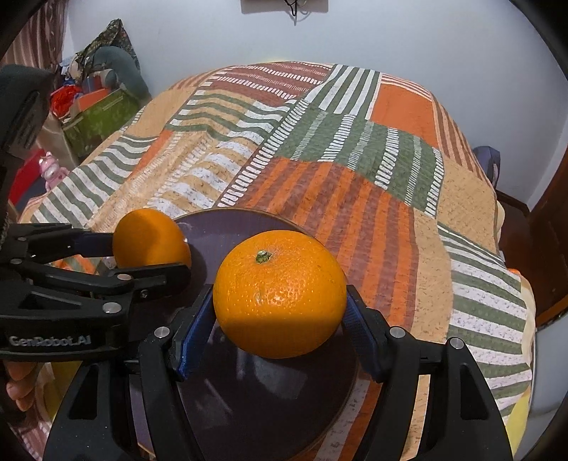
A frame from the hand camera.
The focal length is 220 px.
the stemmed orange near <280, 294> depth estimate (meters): 0.085
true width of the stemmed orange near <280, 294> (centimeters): 6.2
